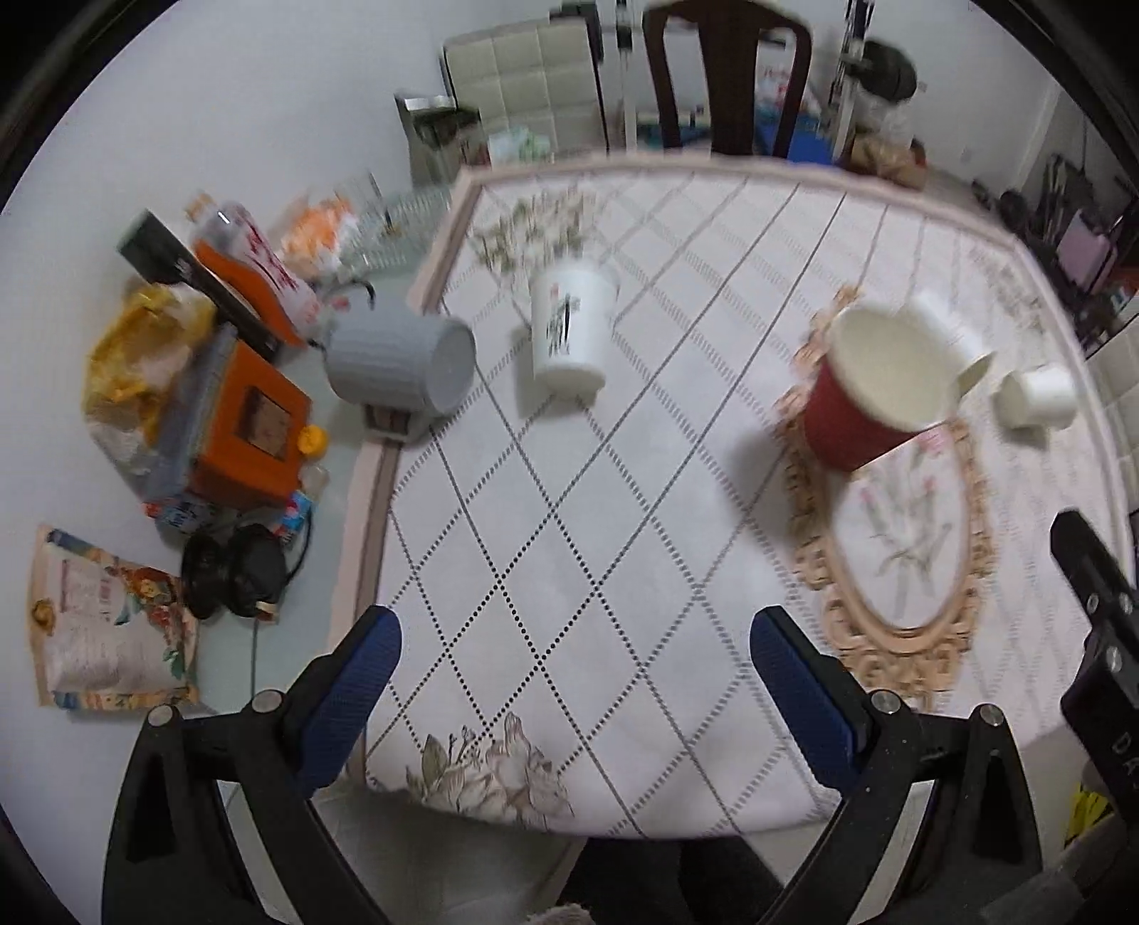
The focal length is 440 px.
### Dragging the grey ribbed mug to the left in the image: away from the centre or toward the centre?
away from the centre

### So that the arms' paths don't cross, which object should the right-hand arm in the image handle, the white cup located at (571, 294) or the grey ribbed mug?
the white cup

### Of the statements the white cup located at (571, 294) is nearer or the red cup located at (888, 383) is nearer, regarding closeness to the lens, which one is an error?
the white cup is nearer

### Would a student be correct in claiming the camera is closer to the white cup located at (571, 294) than to the red cup located at (888, 383)?
no

### Horizontally in the camera view, the space between the red cup located at (888, 383) and the white cup located at (571, 294) lies on which side of the white cup located at (571, 294), right or left?
right

